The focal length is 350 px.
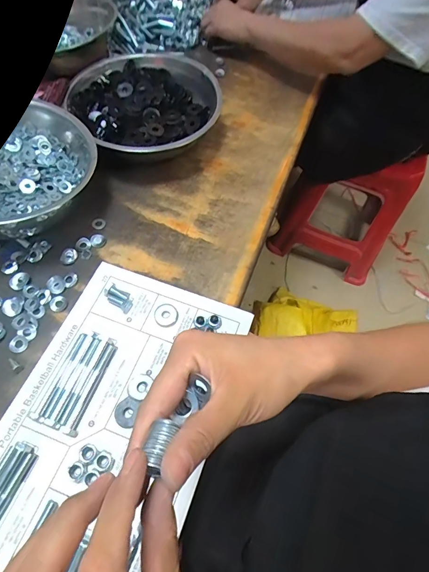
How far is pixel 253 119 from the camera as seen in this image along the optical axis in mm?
662

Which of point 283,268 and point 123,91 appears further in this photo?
point 283,268

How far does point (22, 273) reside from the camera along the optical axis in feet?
1.576

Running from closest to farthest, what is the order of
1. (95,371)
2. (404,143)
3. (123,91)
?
(95,371) < (123,91) < (404,143)

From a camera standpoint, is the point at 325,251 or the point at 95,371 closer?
the point at 95,371

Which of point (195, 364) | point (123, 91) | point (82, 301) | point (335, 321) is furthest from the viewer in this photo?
point (335, 321)

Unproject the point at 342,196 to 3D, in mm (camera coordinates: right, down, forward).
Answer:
(612, -430, 1681)

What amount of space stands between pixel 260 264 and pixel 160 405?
3.936 ft

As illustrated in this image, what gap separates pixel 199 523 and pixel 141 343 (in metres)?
0.215

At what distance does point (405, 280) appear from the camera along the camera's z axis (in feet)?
4.714

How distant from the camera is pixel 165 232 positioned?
1.748 ft

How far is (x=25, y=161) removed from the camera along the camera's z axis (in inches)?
21.06

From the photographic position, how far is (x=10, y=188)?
511 mm

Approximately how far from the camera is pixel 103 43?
68.9 cm

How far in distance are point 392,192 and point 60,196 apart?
92.0 cm

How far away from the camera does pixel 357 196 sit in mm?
1574

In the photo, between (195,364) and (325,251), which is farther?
(325,251)

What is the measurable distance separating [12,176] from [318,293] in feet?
3.710

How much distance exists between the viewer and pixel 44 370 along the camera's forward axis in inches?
16.56

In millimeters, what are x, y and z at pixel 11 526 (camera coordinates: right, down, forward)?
(-199, 235, 345)

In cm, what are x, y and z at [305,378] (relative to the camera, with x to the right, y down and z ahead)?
(5.8, 5.9, 22.2)

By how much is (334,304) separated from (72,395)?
1.170 metres

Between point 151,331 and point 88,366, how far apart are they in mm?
85
